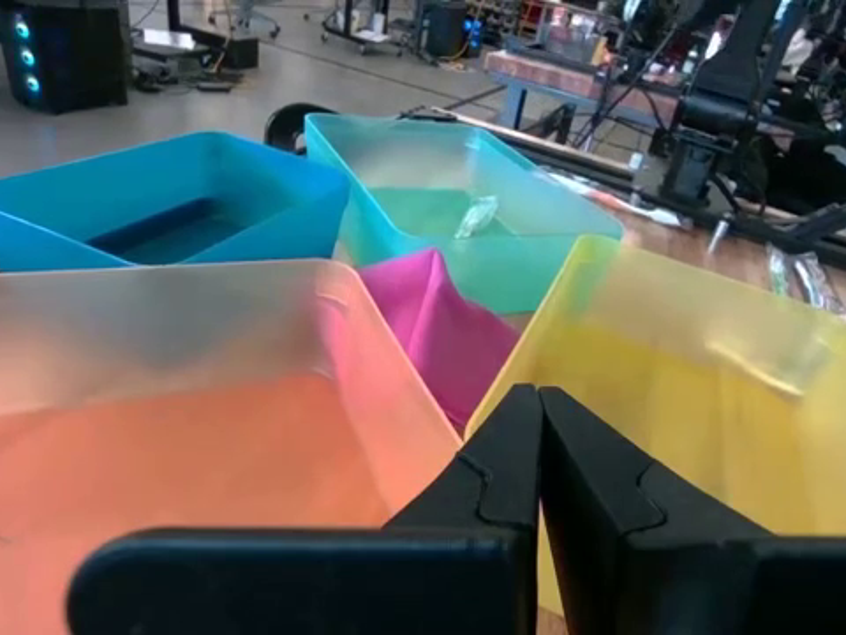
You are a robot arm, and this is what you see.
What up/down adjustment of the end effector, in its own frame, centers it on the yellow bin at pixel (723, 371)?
Go 14.1 centimeters down.

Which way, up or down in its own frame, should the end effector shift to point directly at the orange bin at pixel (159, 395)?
It's down in the gripper's frame.

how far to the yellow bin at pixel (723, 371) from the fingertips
40.2 centimeters, roughly.

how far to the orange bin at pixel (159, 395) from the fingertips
27.8 centimeters, roughly.

